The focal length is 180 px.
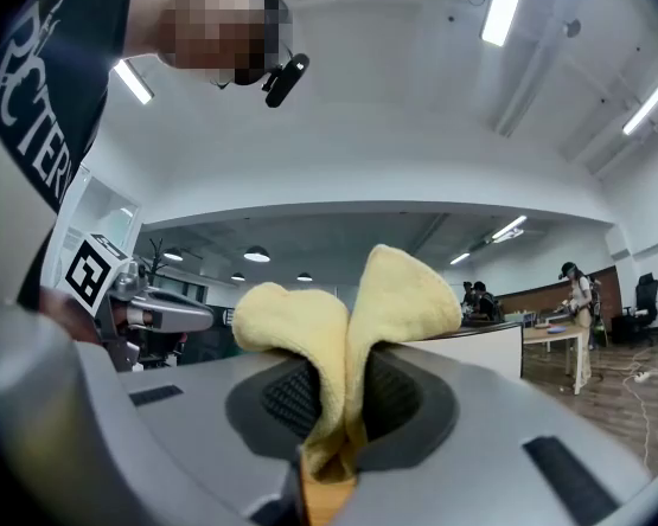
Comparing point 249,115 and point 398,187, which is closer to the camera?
point 398,187

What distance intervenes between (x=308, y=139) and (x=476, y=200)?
74.76 inches

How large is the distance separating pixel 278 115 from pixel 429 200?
215.5 centimetres

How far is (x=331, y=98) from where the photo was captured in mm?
1743

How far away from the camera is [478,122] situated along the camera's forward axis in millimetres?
1581

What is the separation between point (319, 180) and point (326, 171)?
0.131 m

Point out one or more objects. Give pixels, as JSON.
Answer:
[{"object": "cloth", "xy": [347, 325]}]

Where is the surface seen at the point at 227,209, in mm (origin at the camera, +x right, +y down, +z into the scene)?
(-1045, -524, 1663)

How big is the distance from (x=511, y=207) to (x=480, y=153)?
0.786 metres

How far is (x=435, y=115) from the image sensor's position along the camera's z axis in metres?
1.674

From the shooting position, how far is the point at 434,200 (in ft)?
4.589

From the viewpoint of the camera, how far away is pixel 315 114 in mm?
1802

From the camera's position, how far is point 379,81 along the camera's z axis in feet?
4.750

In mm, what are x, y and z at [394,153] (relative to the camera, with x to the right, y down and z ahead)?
(669, -1146, 1584)

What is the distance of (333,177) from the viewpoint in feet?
5.169

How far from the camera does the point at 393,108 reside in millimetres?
1738

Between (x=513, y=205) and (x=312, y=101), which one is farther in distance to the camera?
(x=312, y=101)
